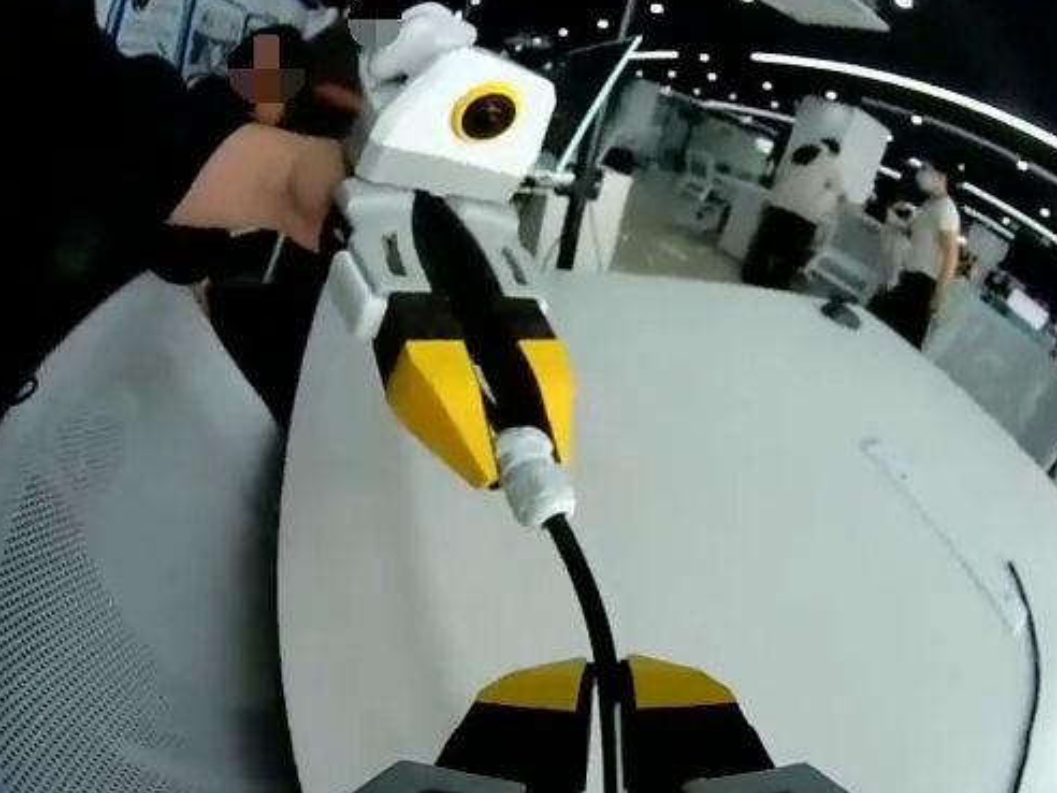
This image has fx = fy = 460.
A gripper closing on the gland needs an opening of about 0.019m.
